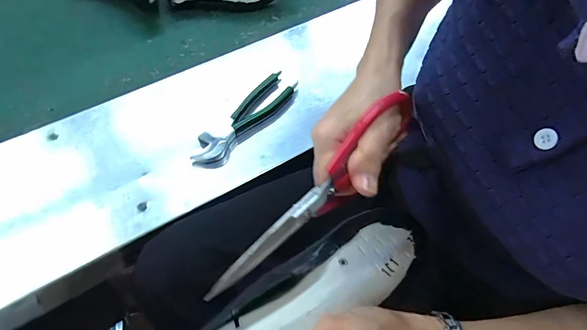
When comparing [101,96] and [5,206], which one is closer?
[5,206]

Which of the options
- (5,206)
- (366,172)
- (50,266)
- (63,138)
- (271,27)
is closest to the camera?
(366,172)

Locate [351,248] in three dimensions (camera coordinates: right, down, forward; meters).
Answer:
(0.050, 0.072, 0.307)

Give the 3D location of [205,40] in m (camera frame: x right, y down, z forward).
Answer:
(-0.162, -0.229, 0.656)

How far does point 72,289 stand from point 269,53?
44.9cm

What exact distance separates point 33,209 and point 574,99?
22.24 inches

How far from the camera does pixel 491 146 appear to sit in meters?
0.234

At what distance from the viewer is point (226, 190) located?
1.528 feet

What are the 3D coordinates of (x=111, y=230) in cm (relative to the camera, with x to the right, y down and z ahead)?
(-22.4, 8.0, 43.8)

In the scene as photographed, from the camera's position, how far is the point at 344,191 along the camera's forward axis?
0.289 meters

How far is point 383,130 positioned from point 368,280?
12.3 centimetres

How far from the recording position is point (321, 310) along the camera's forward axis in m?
0.279

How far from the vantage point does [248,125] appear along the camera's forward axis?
508 millimetres

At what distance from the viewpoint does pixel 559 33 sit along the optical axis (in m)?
0.196

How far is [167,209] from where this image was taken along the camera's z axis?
447 millimetres

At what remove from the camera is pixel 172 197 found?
45.7cm

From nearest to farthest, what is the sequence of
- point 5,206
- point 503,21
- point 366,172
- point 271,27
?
point 503,21 → point 366,172 → point 5,206 → point 271,27

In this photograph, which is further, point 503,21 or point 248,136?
point 248,136

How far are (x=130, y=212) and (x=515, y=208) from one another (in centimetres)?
41.3

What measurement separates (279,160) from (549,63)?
0.336m

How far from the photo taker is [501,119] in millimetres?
227

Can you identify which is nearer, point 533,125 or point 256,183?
point 533,125

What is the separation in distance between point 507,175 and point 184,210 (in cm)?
35.5
